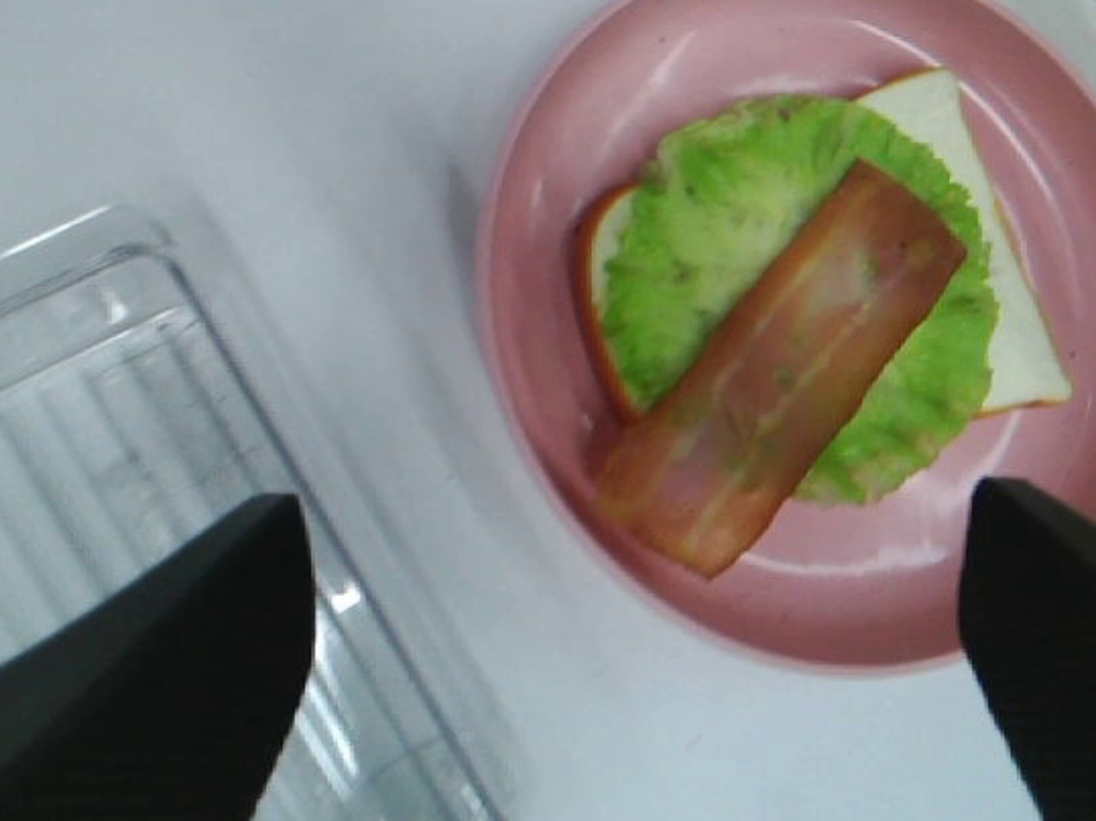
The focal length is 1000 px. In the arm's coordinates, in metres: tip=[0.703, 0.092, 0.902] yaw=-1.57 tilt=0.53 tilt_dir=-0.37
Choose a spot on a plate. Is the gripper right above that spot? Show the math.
Plate: pixel (846, 586)
Spot straight below the gripper: (497, 475)
Gap right in the picture ~ 0.102 m
Gap up in the picture ~ -0.031 m
Picture right, in the arm's axes = (cos(yaw), sin(yaw)) = (cos(-1.57), sin(-1.57)) = (0.001, -1.000)
Picture up, in the arm's axes = (-sin(yaw), cos(yaw)) = (1.000, 0.001)
Move = gap right * picture right + gap up * picture up = 0.102 * (0.001, -1.000) + (-0.031) * (1.000, 0.001) = (-0.031, -0.102) m
Goal = tip + move = (0.703, 0.092) + (-0.031, -0.102) = (0.672, -0.010) m
Distance to move = sqrt((-0.031)**2 + (-0.102)**2) = 0.107 m
Lined up (within 0.02 m)? 0.107 >= 0.02, so no
